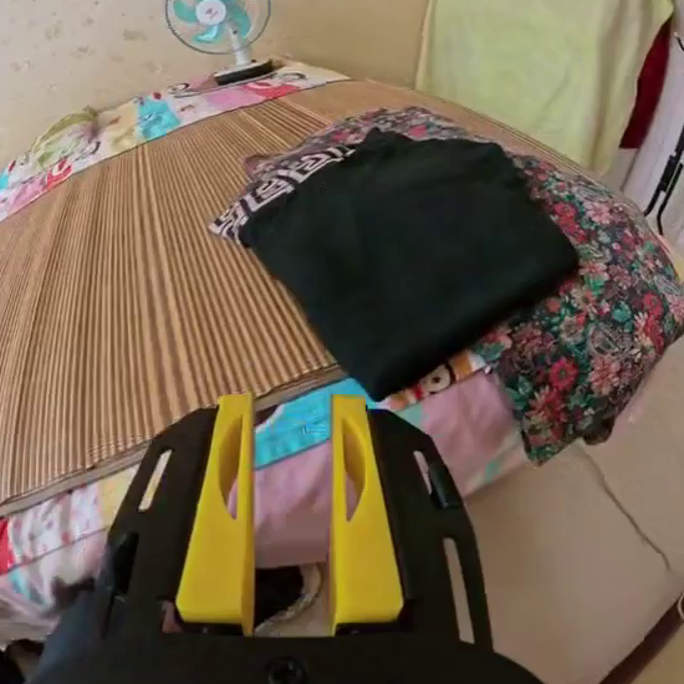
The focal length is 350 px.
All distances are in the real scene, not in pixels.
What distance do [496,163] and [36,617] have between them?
2.508ft

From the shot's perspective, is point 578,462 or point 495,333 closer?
point 495,333

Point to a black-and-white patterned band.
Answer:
[286, 175]

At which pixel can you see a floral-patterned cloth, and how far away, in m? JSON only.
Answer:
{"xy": [596, 320], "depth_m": 0.296}

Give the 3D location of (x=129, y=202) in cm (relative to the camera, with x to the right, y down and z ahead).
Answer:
(-39.9, -29.2, 58.6)

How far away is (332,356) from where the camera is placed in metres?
0.310

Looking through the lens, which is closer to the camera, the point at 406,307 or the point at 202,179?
the point at 406,307

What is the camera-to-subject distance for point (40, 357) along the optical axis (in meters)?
0.349

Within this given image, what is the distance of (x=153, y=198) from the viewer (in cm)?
57.5

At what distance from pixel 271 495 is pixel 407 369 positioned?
0.151 meters

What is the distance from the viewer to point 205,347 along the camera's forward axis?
13.31 inches

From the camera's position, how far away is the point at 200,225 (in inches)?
19.36

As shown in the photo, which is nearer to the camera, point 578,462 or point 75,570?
point 75,570

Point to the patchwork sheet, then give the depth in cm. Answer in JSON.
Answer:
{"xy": [50, 530], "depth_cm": 21.9}

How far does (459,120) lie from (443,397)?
0.649m

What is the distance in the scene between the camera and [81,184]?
713mm

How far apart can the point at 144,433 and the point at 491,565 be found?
0.982m

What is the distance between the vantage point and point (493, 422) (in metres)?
0.319

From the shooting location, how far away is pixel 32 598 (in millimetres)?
199

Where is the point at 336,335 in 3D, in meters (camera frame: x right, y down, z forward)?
(-0.005, -0.006, 0.305)
